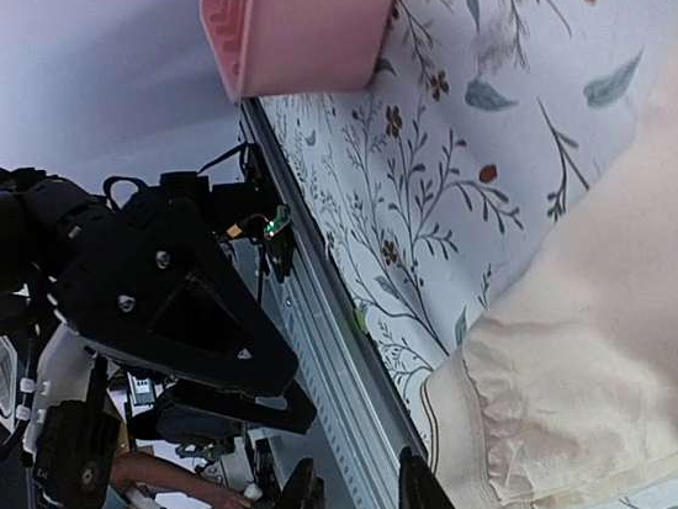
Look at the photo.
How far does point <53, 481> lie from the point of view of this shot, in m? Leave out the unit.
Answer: 0.128
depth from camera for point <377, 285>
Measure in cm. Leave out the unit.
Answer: 26.8
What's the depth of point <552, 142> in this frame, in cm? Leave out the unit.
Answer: 13.2
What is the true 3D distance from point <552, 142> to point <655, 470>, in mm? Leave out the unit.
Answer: 117
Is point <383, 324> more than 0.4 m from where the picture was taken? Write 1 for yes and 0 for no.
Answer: 0
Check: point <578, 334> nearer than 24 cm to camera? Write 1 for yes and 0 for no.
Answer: 1
